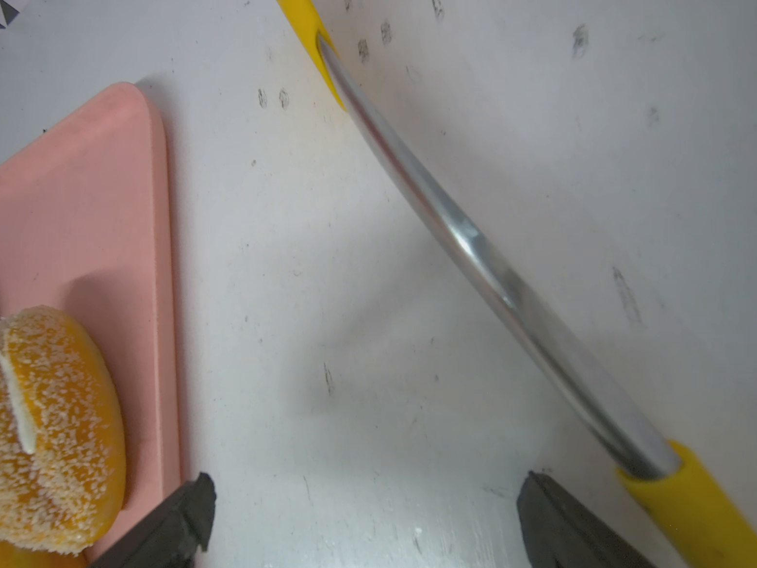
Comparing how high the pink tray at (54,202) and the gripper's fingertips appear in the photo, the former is higher.
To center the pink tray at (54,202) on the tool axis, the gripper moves 19.3 centimeters to the left and 4.7 centimeters up.
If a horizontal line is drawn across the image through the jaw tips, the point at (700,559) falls below it.
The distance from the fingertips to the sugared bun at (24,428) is 13.0 centimeters.
